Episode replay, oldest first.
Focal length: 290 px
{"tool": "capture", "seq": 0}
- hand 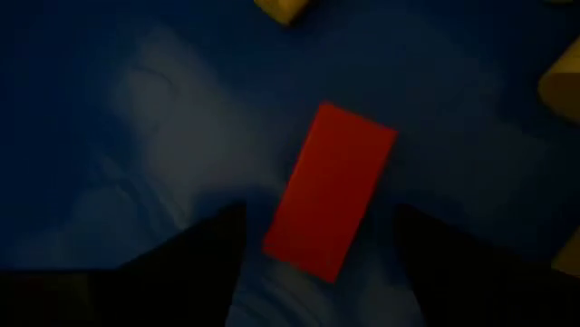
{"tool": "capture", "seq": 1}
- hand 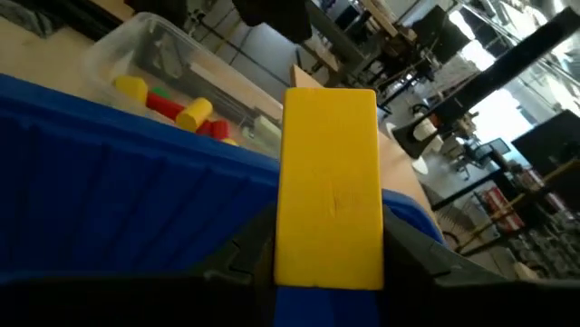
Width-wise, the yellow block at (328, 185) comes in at 2.9 centimetres.
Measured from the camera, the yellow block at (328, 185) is 8.4 centimetres away.
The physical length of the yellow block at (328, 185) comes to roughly 5.9 centimetres.
